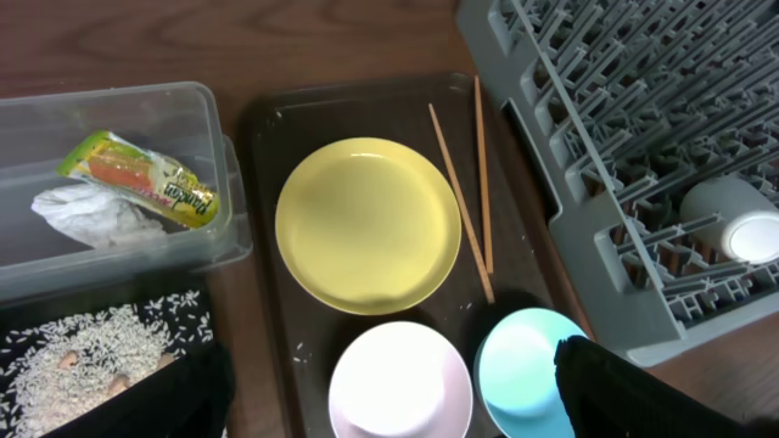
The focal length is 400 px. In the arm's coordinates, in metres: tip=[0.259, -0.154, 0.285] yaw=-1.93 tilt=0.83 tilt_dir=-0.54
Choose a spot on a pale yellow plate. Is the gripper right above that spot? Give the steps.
Pale yellow plate: at (366, 211)
Going straight down, the gripper lands at: (330, 365)
Gap right in the picture ≈ 0.030 m
Gap up in the picture ≈ 0.151 m
Picture right, in the arm's axes = (cos(yaw), sin(yaw)) = (cos(-1.93), sin(-1.93)) = (-0.352, -0.936)
Picture up, in the arm's axes = (-sin(yaw), cos(yaw)) = (0.936, -0.352)
Move = gap right · picture right + gap up · picture up = 0.030 · (-0.352, -0.936) + 0.151 · (0.936, -0.352) = (0.131, -0.081) m
New position = tip + move = (0.259, -0.154) + (0.131, -0.081) = (0.390, -0.235) m
Length of the move = √(0.131² + (-0.081)²) = 0.154 m
Lined up (within 0.02 m)? 0.154 ≥ 0.02, so no
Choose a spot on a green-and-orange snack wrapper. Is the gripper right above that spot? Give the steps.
Green-and-orange snack wrapper: at (110, 163)
Going straight down, the gripper lands at: (330, 365)
Gap right in the picture ≈ -0.202 m
Gap up in the picture ≈ 0.163 m
Picture right, in the arm's axes = (cos(yaw), sin(yaw)) = (cos(-1.93), sin(-1.93)) = (-0.352, -0.936)
Picture up, in the arm's axes = (-sin(yaw), cos(yaw)) = (0.936, -0.352)
Move = gap right · picture right + gap up · picture up = -0.202 · (-0.352, -0.936) + 0.163 · (0.936, -0.352) = (0.224, 0.132) m
New position = tip + move = (0.259, -0.154) + (0.224, 0.132) = (0.483, -0.022) m
Length of the move = √(0.224² + 0.132²) = 0.260 m
Lined up (within 0.02 m)? 0.260 ≥ 0.02, so no
